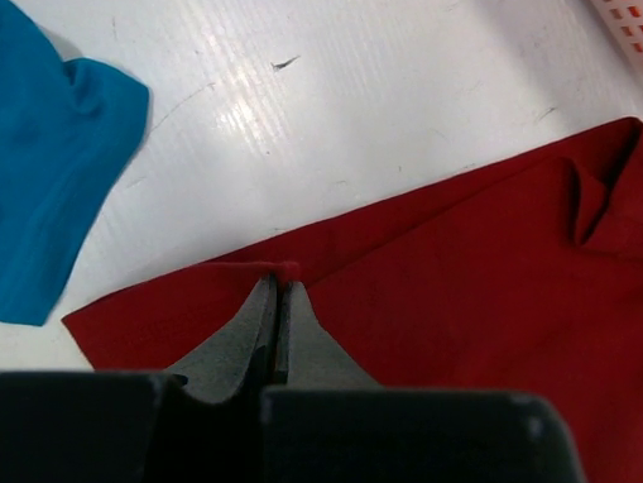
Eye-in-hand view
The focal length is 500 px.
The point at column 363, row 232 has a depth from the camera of 25.5 centimeters.
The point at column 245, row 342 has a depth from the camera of 9.5 centimeters.
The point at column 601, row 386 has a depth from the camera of 29.4 centimeters.
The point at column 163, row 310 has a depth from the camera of 23.5 centimeters.
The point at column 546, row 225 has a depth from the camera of 27.5 centimeters.
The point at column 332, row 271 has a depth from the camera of 25.5 centimeters.
